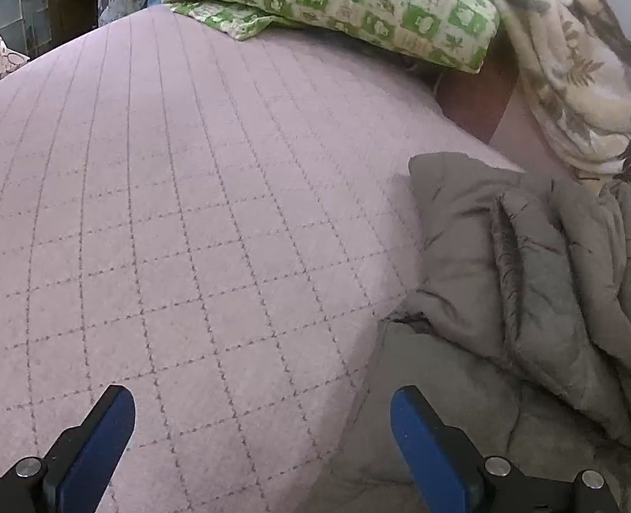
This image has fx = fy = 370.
the spot at pixel (558, 449) depth (from camera) - 174 millimetres.
Euclidean the spot at pixel (56, 212)–the spot at pixel (59, 59) - 315 millimetres.
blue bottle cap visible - No.
pink bed cover (x, y) - (122, 249)
